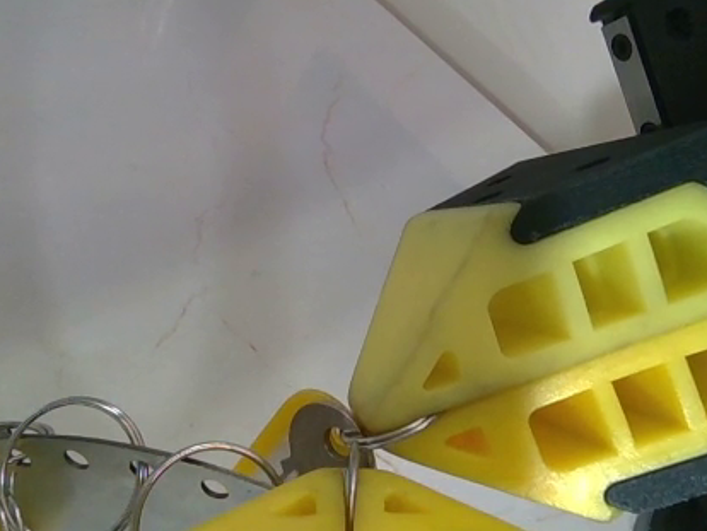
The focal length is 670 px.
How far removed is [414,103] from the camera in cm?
56.4

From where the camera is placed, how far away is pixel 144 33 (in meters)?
0.420

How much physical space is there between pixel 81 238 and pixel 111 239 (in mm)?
13

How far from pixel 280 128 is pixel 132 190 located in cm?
13.2

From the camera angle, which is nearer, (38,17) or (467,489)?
(467,489)

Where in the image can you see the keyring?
(67, 477)

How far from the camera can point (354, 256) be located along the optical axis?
0.380m

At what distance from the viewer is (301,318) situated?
1.069 ft

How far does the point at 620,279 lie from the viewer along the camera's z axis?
0.313 ft

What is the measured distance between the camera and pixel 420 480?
0.299 metres

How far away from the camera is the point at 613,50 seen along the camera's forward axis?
14.2 centimetres

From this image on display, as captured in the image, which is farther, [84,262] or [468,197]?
[84,262]

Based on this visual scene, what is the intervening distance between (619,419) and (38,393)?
0.667 feet

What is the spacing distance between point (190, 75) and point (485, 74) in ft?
1.321

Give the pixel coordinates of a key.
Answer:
(303, 437)

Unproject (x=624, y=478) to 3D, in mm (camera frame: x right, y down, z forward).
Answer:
(39, 31, 98)

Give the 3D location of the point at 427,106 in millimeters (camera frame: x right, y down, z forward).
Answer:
(63, -136, 573)

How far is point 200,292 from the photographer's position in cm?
30.3

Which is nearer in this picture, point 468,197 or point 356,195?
point 468,197
